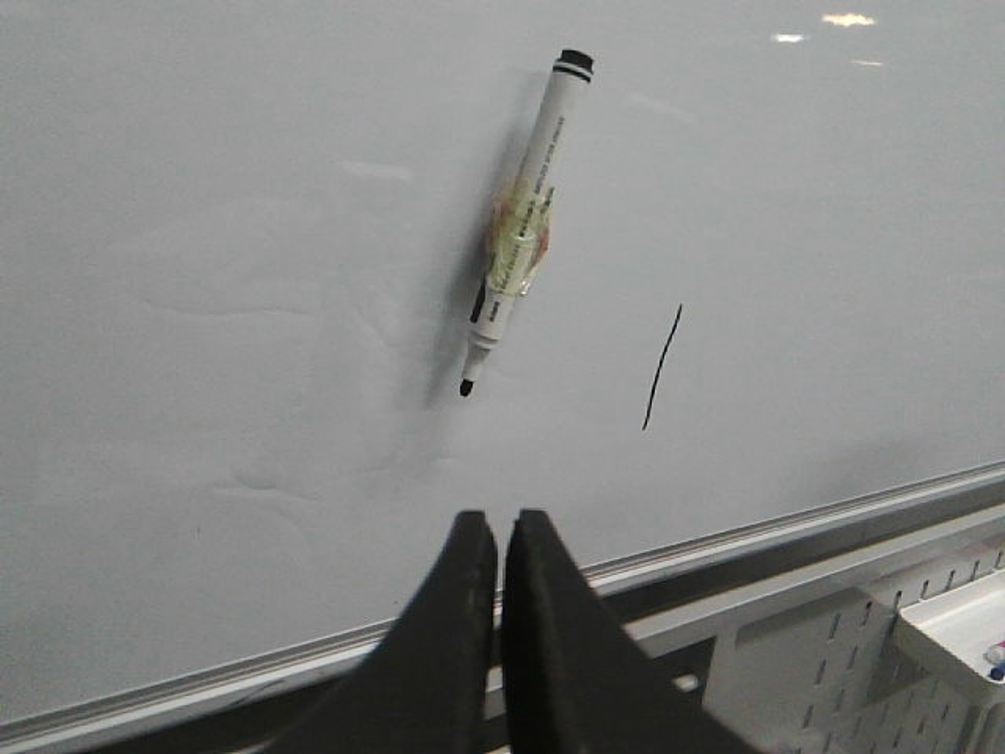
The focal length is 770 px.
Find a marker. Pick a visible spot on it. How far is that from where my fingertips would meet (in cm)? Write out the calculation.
Where the fingertips would meet: at (500, 566), depth ≈ 11.6 cm
Marker: at (522, 219), depth ≈ 29.7 cm
Forward = object depth - fingertip depth = 29.7 - 11.6 = 18.1 cm
Right of the fingertips ≈ 0.8 cm
Down from the fingertips ≈ -8.2 cm
Straight-line distance = sqrt(forward^2 + right^2 + down^2) = sqrt(18.1^2 + 0.8^2 + (-8.2)^2) = 19.9 cm
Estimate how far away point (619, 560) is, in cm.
41.7
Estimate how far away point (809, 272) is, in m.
0.42
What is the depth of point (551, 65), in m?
0.30
